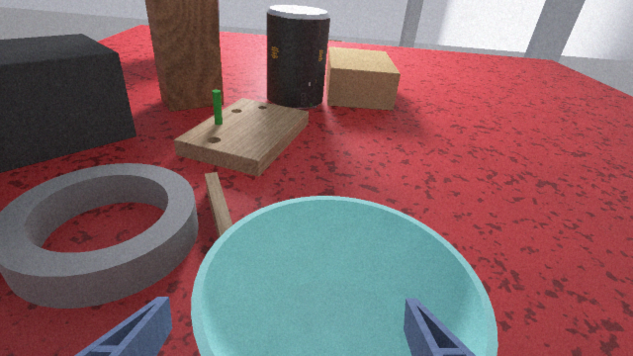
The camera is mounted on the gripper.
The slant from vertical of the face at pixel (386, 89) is 0 deg.
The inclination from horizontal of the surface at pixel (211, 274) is 78 deg.
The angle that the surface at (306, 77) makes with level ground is 90 deg.
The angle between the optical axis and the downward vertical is 57 deg.
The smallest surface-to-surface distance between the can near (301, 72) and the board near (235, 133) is 25 mm.
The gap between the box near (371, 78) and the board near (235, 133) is 67 mm.
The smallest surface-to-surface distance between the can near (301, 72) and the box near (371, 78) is 6 mm.
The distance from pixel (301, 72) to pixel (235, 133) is 122 mm.
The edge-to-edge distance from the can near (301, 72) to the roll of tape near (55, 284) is 202 mm.
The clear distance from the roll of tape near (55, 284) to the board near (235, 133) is 53 mm.
